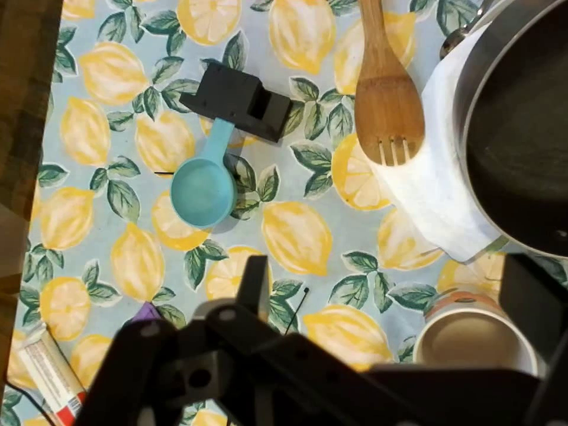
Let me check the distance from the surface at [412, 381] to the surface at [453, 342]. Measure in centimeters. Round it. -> 31 cm.
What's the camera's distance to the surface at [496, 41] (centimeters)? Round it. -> 26 cm.
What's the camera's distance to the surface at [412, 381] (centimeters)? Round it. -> 9 cm.
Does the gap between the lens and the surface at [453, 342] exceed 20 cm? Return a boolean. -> True
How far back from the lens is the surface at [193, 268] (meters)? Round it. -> 0.49 m.
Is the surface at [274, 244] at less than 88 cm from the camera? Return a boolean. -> True
